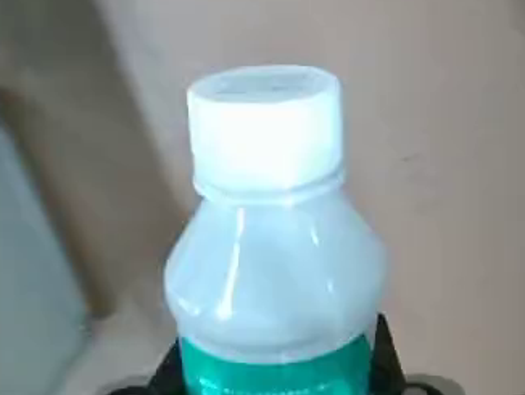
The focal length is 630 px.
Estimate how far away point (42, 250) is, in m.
0.327
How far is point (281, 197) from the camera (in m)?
0.106
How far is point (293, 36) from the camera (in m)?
0.268
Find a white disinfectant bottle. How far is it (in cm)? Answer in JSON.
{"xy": [276, 270], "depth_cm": 10.7}
